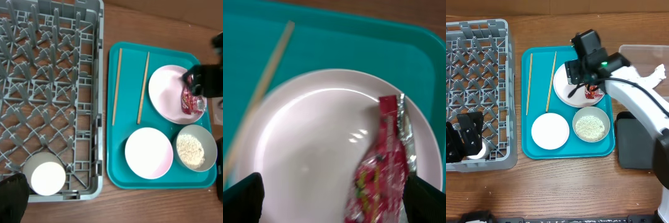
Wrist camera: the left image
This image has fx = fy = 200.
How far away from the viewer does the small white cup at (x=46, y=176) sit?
It's roughly 13.9 in from the lens.
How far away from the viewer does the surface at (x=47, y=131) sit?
It's roughly 19.0 in from the lens.
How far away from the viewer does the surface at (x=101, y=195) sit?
It's roughly 18.4 in from the lens.
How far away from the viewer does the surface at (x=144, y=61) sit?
It's roughly 24.2 in from the lens.
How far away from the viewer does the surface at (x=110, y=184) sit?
It's roughly 18.8 in from the lens.
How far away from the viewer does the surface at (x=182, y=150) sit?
It's roughly 20.9 in from the lens.
